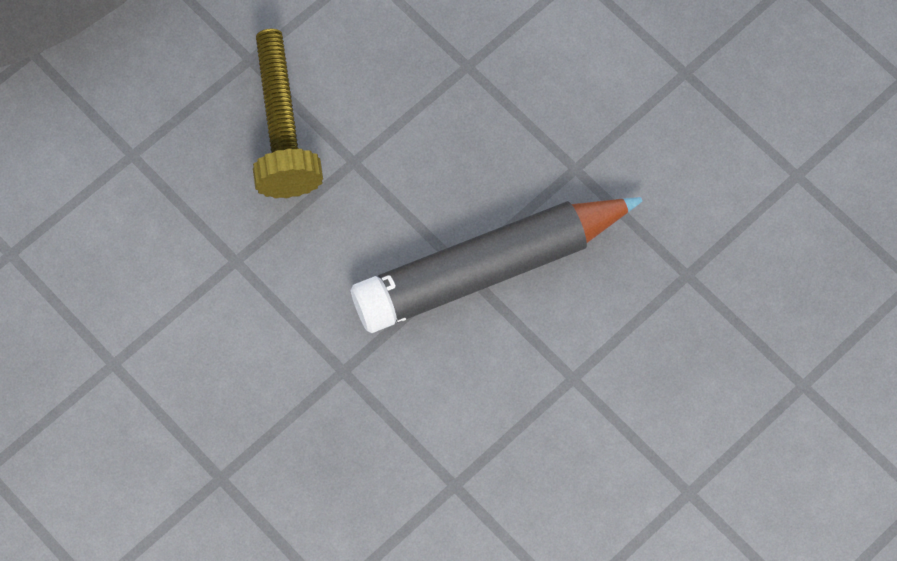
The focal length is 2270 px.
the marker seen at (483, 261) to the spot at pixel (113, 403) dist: 108 mm
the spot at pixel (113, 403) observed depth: 619 mm
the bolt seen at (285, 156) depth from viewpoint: 626 mm
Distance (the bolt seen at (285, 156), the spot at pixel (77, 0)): 79 mm
